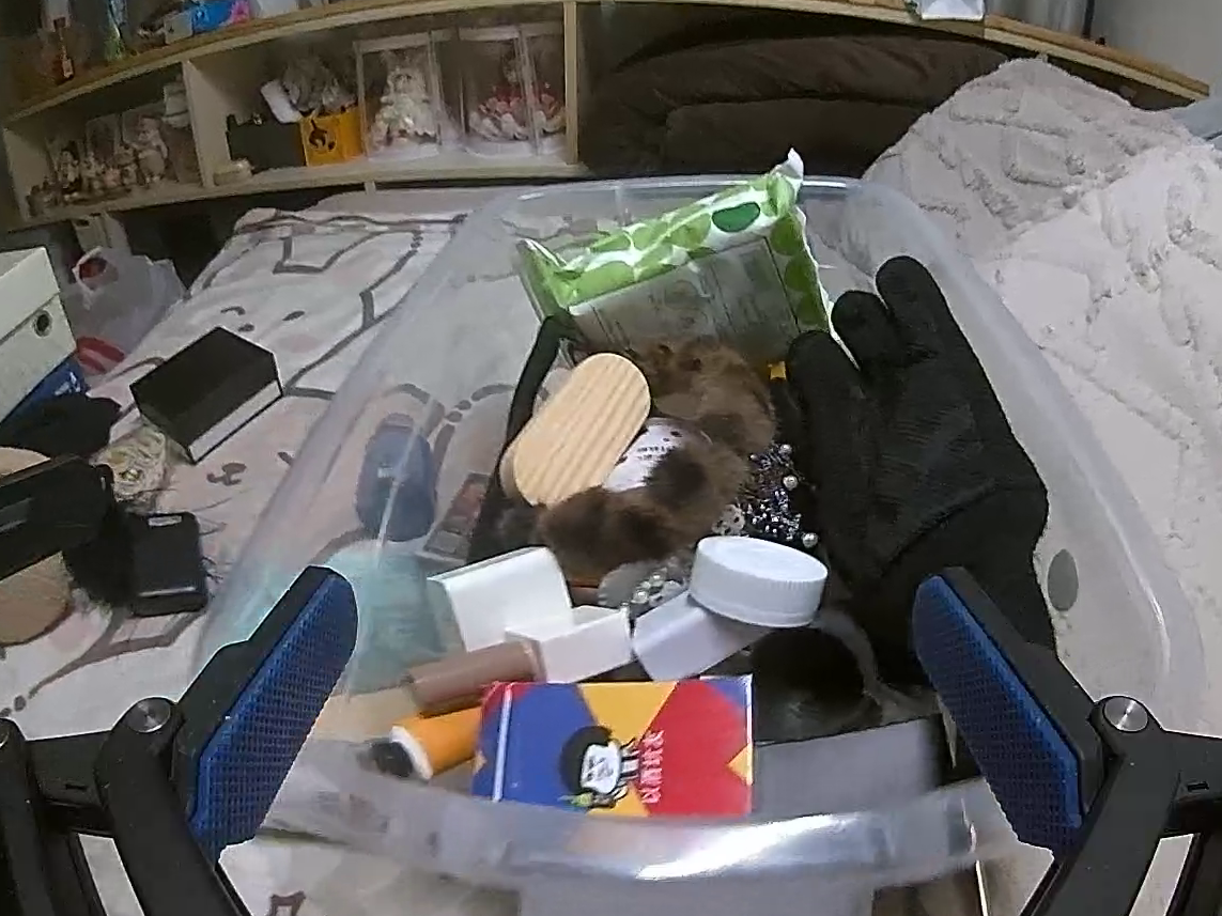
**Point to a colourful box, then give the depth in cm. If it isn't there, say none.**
x=617, y=740, 18 centimetres

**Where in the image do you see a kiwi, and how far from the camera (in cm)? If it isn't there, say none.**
none

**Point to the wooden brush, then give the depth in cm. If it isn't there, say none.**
x=574, y=440, 31 centimetres

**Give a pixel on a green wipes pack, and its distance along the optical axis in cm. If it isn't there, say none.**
x=686, y=280, 36 centimetres

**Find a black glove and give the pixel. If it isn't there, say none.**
x=911, y=440

